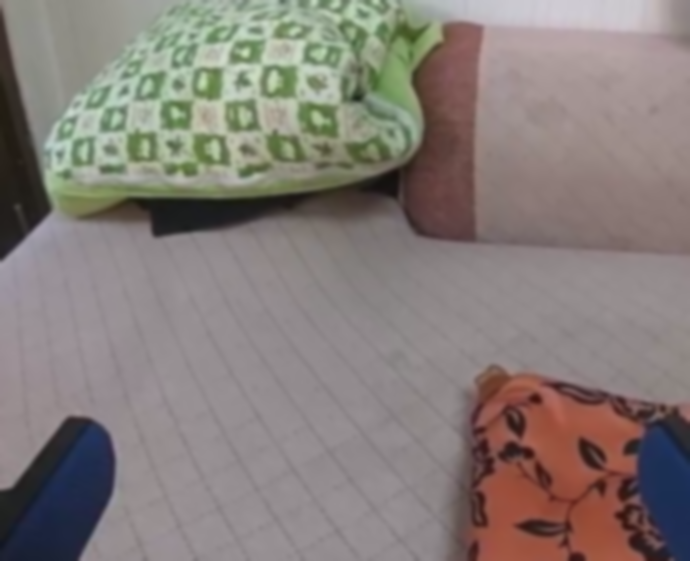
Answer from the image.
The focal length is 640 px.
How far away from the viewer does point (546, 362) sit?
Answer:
~586 millimetres
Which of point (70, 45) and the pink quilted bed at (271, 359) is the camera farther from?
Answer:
point (70, 45)
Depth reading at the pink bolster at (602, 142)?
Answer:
~731 millimetres
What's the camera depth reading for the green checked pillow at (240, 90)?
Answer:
~696 millimetres
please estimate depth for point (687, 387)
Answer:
~531 millimetres
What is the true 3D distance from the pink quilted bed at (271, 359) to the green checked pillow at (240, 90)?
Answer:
~307 millimetres
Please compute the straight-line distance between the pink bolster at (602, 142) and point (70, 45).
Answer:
~1063 millimetres
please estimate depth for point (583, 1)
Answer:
~908 millimetres
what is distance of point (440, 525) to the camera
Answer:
~443 millimetres
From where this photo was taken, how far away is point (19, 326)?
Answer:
~681 millimetres
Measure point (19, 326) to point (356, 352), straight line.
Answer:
~401 millimetres
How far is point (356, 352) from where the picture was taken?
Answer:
~619 millimetres
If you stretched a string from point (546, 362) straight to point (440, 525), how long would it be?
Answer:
~214 millimetres
